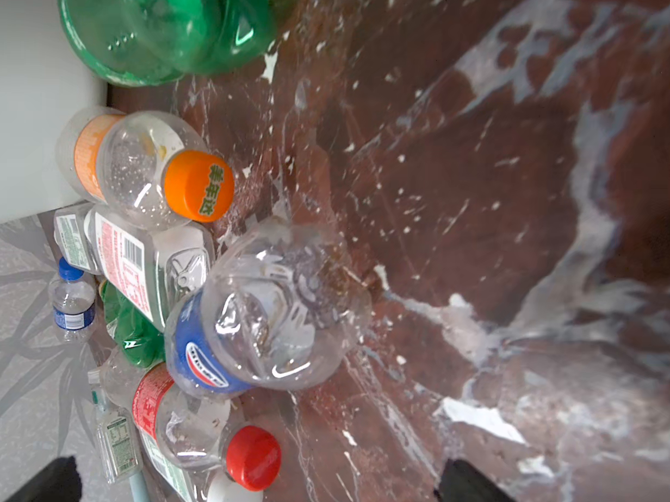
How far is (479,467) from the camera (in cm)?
15.0

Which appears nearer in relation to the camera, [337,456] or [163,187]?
[163,187]

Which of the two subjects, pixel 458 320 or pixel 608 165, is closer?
pixel 608 165

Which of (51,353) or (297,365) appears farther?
(51,353)

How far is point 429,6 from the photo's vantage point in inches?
4.76

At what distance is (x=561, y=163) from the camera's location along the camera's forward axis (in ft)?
0.368

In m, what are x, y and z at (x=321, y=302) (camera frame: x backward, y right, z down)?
(-0.131, -0.006, 0.017)

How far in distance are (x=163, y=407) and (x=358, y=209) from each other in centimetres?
18.4

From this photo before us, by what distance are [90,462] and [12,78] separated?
27.58 inches

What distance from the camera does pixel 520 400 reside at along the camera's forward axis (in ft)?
0.442

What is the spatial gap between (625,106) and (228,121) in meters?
0.156

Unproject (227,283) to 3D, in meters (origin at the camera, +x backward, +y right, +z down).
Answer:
(-0.129, -0.040, 0.011)

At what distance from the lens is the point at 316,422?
21.0 centimetres

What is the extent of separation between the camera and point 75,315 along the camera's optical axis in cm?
44.9

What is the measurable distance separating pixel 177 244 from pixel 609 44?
7.55 inches

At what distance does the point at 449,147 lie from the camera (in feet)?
0.420

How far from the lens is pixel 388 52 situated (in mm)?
132
